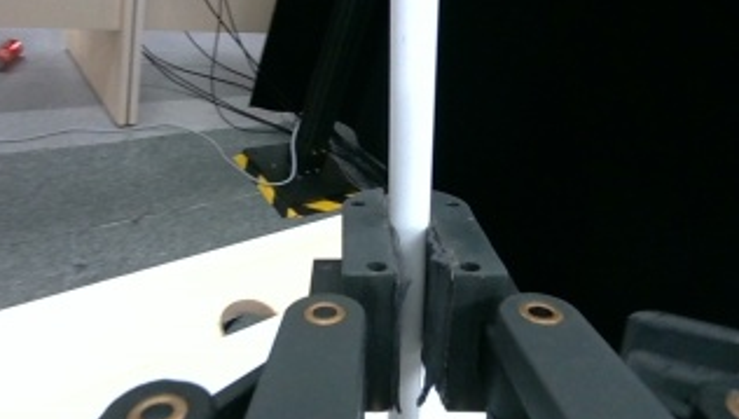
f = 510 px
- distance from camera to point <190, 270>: 0.43 metres
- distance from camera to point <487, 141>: 1.24 metres
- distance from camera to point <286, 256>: 0.48 metres
